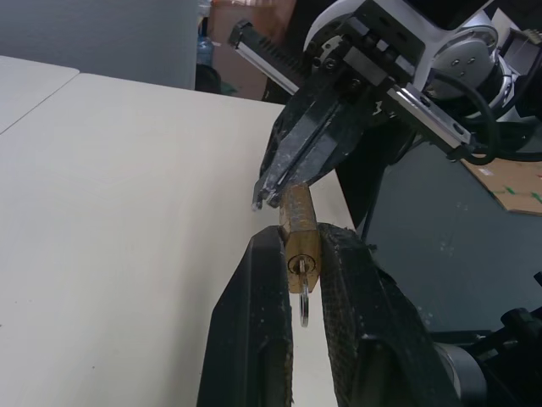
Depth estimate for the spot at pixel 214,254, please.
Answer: 25.5cm.
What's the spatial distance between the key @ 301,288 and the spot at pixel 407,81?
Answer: 9.8cm.
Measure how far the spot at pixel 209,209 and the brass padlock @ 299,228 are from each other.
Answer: 21.2cm.
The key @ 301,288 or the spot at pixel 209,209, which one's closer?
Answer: The key @ 301,288.
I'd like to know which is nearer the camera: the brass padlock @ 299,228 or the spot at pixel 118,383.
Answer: The brass padlock @ 299,228.
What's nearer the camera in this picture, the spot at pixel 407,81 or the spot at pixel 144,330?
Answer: The spot at pixel 407,81.
